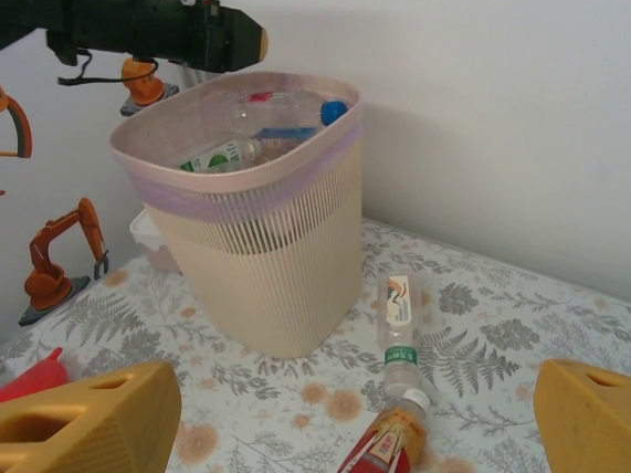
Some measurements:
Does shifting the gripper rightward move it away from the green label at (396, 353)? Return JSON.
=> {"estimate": false}
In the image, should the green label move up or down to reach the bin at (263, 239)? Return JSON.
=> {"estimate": "up"}
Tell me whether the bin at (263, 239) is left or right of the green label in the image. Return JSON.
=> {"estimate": "left"}
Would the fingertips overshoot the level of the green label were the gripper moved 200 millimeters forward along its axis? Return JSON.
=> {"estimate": false}
